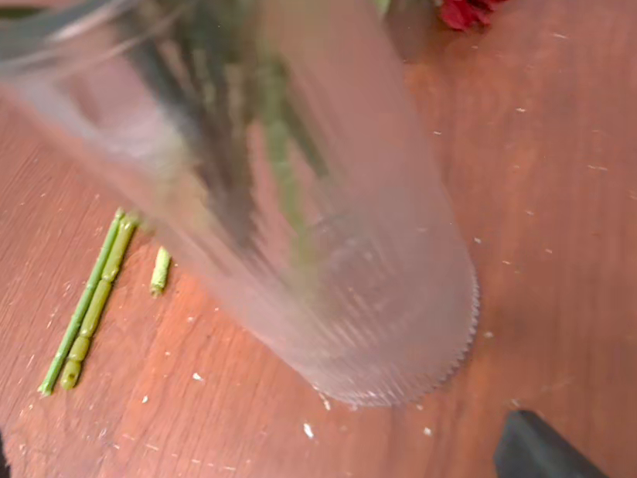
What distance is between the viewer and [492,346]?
8.48 inches

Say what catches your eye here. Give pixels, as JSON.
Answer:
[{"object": "clear ribbed glass vase", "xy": [262, 174]}]

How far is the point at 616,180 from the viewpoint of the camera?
8.75 inches

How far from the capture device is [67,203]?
0.995 feet

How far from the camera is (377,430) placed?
21.7 centimetres

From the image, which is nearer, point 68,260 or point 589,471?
point 589,471

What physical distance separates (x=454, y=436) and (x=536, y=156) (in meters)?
0.11

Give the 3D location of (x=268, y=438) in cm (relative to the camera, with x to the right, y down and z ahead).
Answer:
(-2.2, 7.4, 22.7)

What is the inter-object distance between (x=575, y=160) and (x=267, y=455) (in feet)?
0.56

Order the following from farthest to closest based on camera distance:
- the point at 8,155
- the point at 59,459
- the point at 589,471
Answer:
the point at 8,155 → the point at 59,459 → the point at 589,471

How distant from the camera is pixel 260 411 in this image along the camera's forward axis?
0.759 ft

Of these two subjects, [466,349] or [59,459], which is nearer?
[466,349]

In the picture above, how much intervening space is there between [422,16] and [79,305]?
0.765 ft

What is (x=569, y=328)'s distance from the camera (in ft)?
0.69

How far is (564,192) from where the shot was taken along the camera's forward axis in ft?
0.74

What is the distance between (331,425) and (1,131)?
0.30 m

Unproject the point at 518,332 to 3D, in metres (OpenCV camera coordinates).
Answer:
(0.073, 0.030, 0.215)

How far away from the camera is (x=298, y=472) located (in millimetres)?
220
